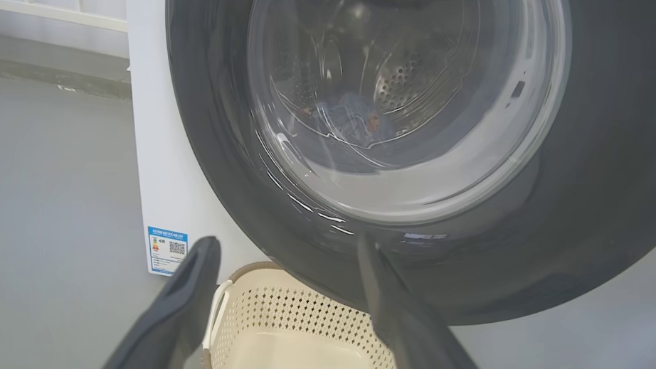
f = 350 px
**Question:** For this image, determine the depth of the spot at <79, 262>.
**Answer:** 59.2 cm

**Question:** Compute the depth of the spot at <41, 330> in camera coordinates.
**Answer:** 47.8 cm

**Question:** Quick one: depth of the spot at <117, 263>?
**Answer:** 61.3 cm

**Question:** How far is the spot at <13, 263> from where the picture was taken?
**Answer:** 55.2 cm

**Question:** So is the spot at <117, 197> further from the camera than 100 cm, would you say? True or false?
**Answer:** False

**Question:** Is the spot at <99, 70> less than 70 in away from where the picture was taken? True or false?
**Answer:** True

